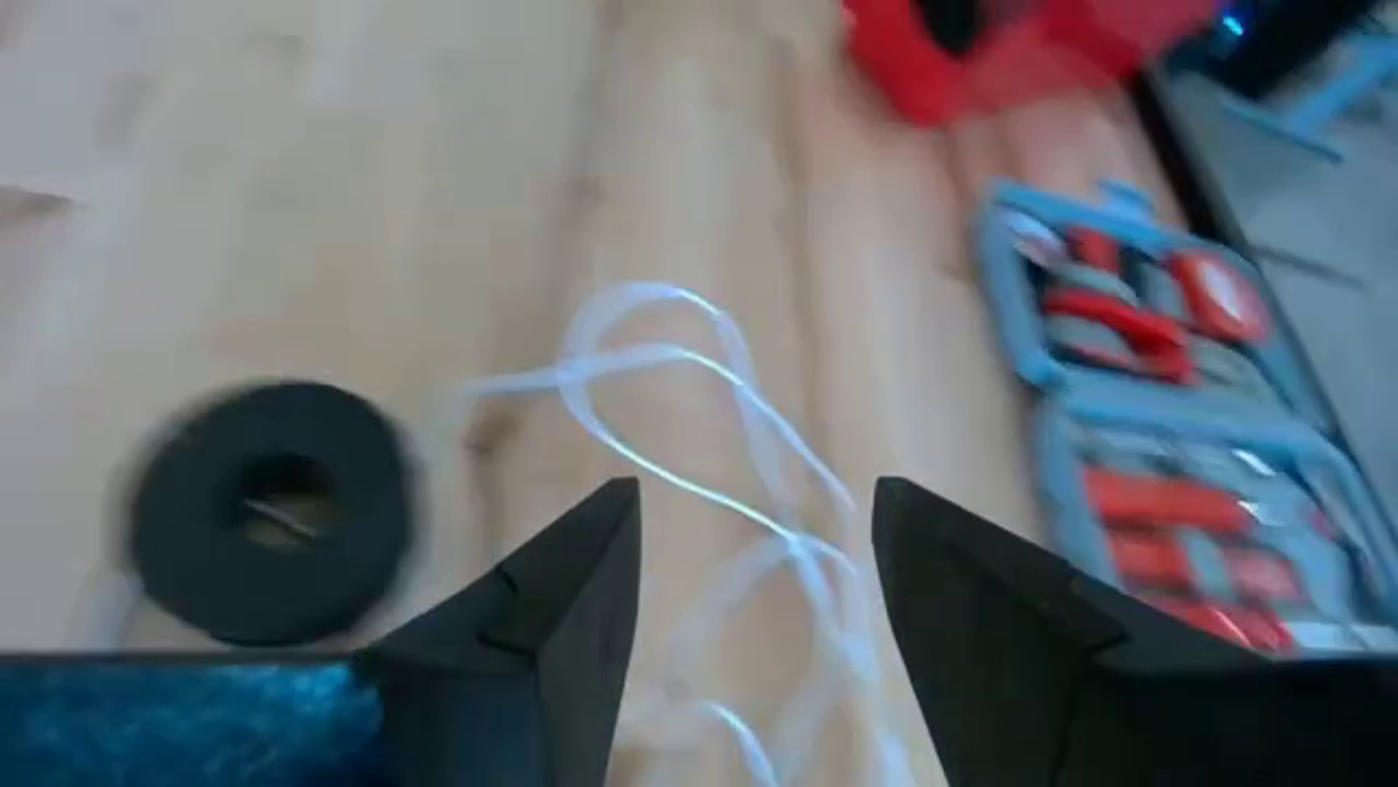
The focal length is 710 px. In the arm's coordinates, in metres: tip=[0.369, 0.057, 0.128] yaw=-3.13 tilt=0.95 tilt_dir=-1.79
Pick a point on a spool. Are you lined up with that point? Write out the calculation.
Spool: pixel (269, 499)
Where the gripper would land, going straight down: (596, 671)
Error right in the picture ~ -0.098 m
Error up in the picture ~ 0.035 m
Picture right, in the arm's axes = (cos(yaw), sin(yaw)) = (cos(-3.13), sin(-3.13)) = (-1.000, -0.012)
Picture up, in the arm's axes = (-sin(yaw), cos(yaw)) = (0.012, -1.000)
Move = error right * picture right + error up * picture up = -0.098 * (-1.000, -0.012) + 0.035 * (0.012, -1.000) = (0.098, -0.034) m
New position = tip + move = (0.369, 0.057) + (0.098, -0.034) = (0.467, 0.023) m
Length of the move = sqrt(0.098**2 + (-0.034)**2) = 0.104 m
Lined up (within 0.02 m)? 0.104 >= 0.02, so no
